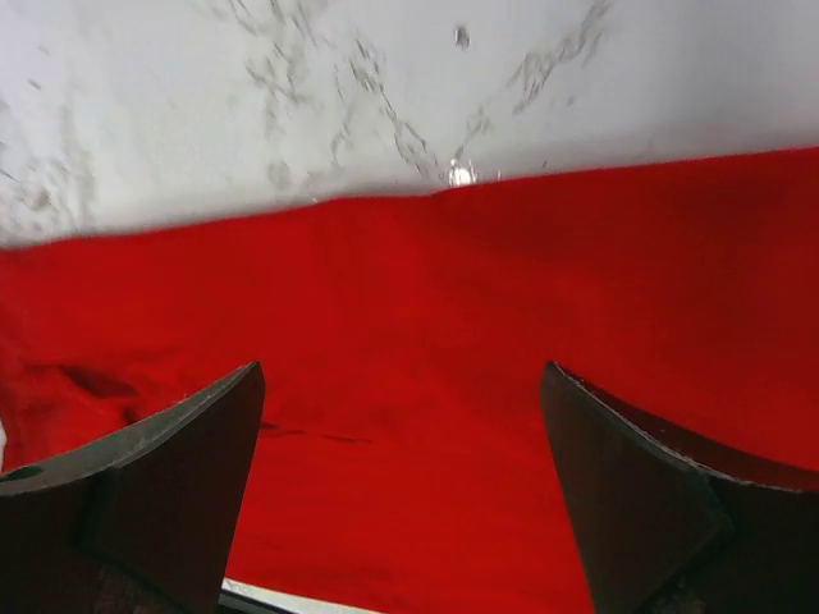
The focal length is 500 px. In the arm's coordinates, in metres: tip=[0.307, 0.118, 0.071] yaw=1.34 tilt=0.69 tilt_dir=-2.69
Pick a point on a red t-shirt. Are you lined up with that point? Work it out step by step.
Red t-shirt: at (422, 320)
Spot straight below the gripper: (469, 316)
Offset right in the picture ≈ -0.020 m
Offset up in the picture ≈ -0.005 m
Picture right, in the arm's axes = (cos(yaw), sin(yaw)) = (cos(1.34), sin(1.34)) = (0.229, 0.973)
Picture up, in the arm's axes = (-sin(yaw), cos(yaw)) = (-0.973, 0.229)
Move = offset right × picture right + offset up × picture up = -0.020 × (0.229, 0.973) + (-0.005) × (-0.973, 0.229) = (0.000, -0.021) m
Target = tip + move = (0.307, 0.118) + (0.000, -0.021) = (0.307, 0.097) m
Distance to move = √(0.000² + (-0.021)²) = 0.021 m
Lined up (within 0.02 m)? 0.021 ≥ 0.02, so no
